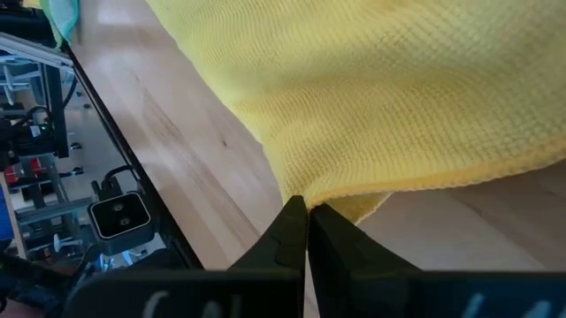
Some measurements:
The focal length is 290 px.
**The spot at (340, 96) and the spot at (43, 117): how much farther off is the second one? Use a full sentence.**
From the viewpoint, the spot at (43, 117) is farther than the spot at (340, 96) by approximately 0.484 m.

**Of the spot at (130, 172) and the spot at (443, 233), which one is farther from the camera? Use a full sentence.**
In terms of distance to the camera, between the spot at (443, 233) and the spot at (130, 172) the larger belongs to the spot at (130, 172).

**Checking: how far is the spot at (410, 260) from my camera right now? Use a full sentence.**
The scene depth at the spot at (410, 260) is 0.109 m.

